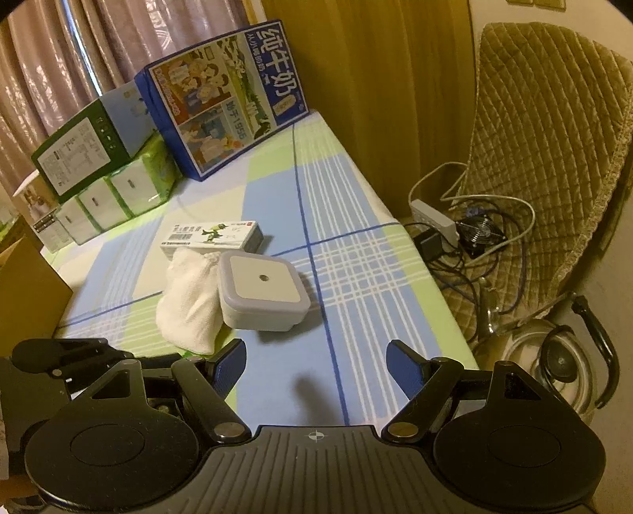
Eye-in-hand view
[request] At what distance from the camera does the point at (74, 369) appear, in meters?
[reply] 0.143 meters
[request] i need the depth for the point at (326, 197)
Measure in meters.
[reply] 0.342 meters
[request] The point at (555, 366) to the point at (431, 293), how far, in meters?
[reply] 0.192 meters
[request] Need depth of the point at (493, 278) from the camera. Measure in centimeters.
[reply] 58.7 centimeters
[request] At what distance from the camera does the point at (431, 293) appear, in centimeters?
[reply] 22.3 centimeters
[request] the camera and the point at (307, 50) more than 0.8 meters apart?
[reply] nope
